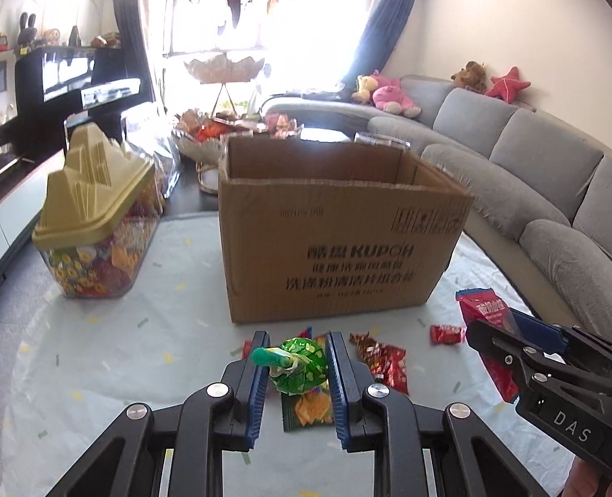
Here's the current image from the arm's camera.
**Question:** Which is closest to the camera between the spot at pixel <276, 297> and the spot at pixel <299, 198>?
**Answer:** The spot at pixel <299, 198>

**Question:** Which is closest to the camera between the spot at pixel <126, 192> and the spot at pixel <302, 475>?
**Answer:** The spot at pixel <302, 475>

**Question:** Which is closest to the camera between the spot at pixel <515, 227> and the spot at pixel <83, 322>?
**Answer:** The spot at pixel <83, 322>

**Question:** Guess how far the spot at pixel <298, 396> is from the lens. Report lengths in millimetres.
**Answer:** 201 mm

